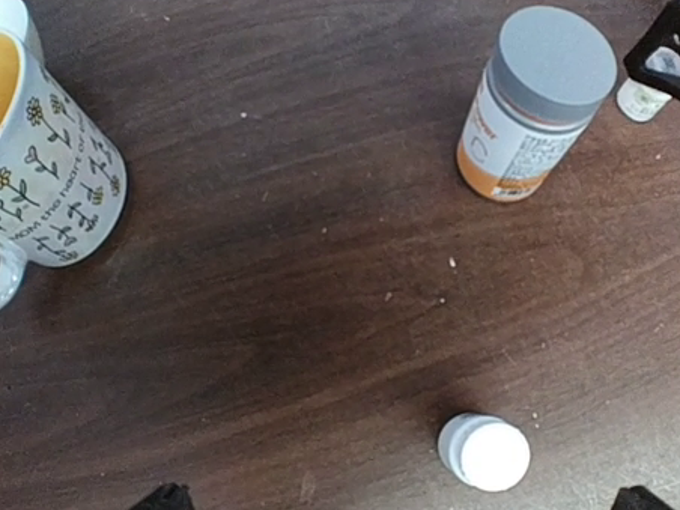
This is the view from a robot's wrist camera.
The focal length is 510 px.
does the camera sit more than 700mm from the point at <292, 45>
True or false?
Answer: false
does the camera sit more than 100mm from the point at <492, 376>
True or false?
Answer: true
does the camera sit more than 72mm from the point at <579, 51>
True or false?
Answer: true
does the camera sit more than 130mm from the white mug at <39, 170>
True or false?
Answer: true
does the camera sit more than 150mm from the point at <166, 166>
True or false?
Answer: true
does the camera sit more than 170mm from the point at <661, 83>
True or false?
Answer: true
